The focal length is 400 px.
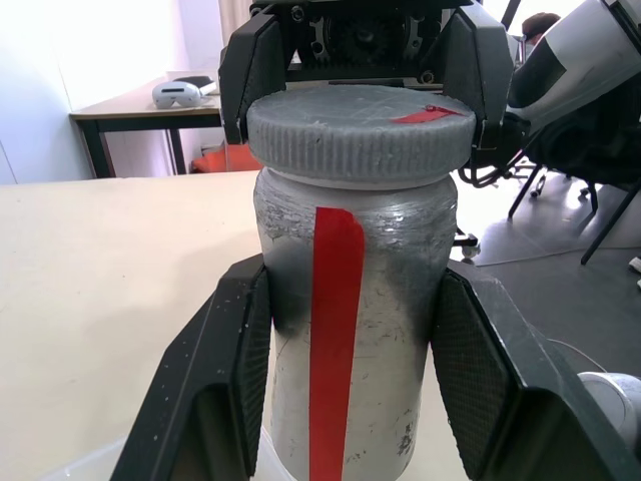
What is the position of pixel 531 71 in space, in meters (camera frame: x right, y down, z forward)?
(0.165, -0.133, 0.306)

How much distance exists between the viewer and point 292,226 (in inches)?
2.93

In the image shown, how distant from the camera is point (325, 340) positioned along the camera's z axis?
82 mm

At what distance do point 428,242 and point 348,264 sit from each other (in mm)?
16

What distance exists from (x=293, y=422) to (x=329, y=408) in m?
0.01

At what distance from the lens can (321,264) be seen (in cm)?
7.4

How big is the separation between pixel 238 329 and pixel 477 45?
8.9 cm

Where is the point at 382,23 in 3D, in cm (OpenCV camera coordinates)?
(2.4, -8.4, 15.1)

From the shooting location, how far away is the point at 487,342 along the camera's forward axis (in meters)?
0.06

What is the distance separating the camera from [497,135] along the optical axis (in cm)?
8.9

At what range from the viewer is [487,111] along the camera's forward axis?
0.291 ft

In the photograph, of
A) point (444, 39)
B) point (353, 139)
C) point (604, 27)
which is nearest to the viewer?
point (353, 139)

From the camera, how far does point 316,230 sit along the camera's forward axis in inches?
2.83

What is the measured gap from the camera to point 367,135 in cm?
6.4

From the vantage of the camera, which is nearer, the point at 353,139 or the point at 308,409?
the point at 353,139

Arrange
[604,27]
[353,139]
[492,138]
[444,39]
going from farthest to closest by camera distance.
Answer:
[604,27], [444,39], [492,138], [353,139]

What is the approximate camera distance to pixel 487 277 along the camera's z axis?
8.0cm

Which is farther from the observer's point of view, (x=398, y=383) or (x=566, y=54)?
(x=566, y=54)

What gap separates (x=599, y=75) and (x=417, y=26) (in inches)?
8.42

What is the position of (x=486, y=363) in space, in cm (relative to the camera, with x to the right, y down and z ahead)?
(2.7, 2.0, 6.4)

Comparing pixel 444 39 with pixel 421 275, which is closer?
pixel 421 275

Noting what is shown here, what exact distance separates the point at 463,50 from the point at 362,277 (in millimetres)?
75
